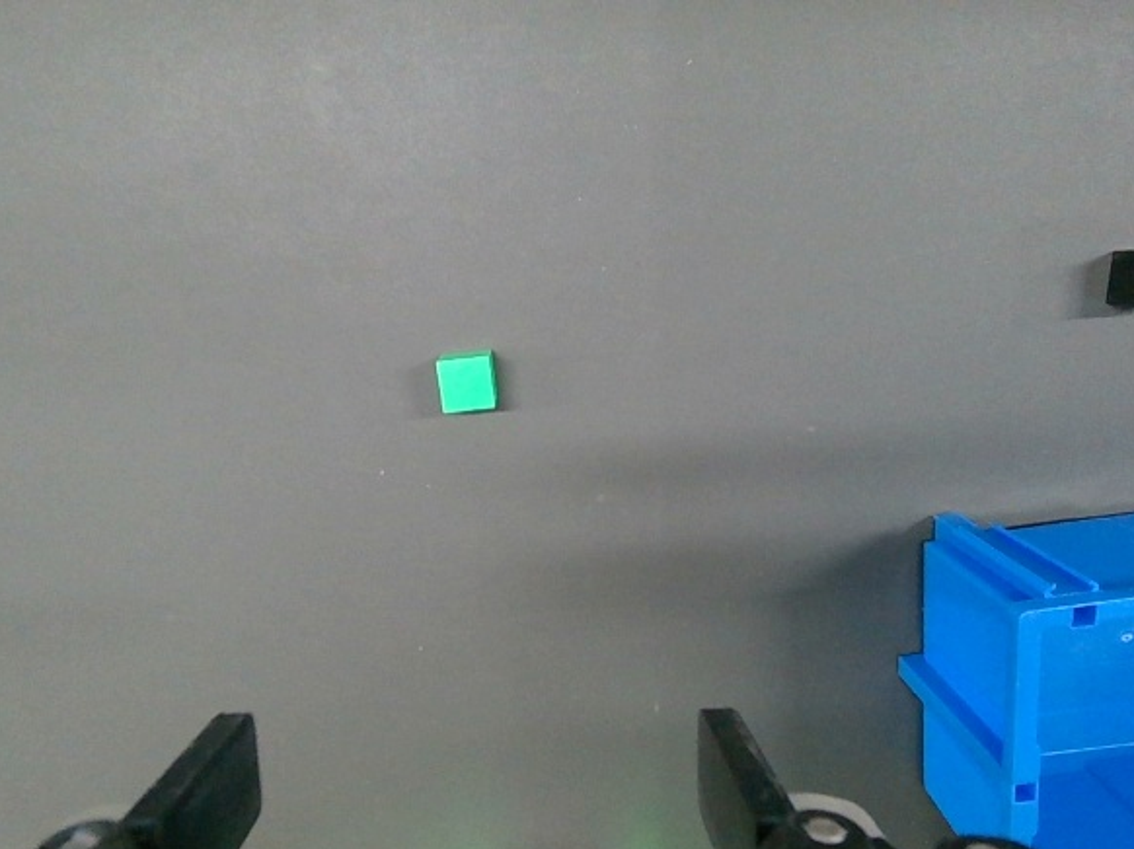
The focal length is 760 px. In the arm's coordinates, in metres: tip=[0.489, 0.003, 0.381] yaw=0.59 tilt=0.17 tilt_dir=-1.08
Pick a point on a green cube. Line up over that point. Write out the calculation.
Green cube: at (464, 374)
Going straight down, the gripper lands at: (522, 424)
Gap right in the image ≈ -0.038 m
Gap up in the image ≈ 0.038 m
Image right, in the arm's axes = (cos(yaw), sin(yaw)) = (cos(0.59), sin(0.59)) = (0.831, 0.556)
Image up, in the arm's axes = (-sin(yaw), cos(yaw)) = (-0.556, 0.831)
Move = gap right · image right + gap up · image up = -0.038 · (0.831, 0.556) + 0.038 · (-0.556, 0.831) = (-0.053, 0.010) m
New position = tip + move = (0.489, 0.003) + (-0.053, 0.010) = (0.436, 0.013) m
Length of the move = √((-0.053)² + 0.010²) = 0.054 m
Lined up before moving (within 0.02 m)? 0.054 ≥ 0.02, so no
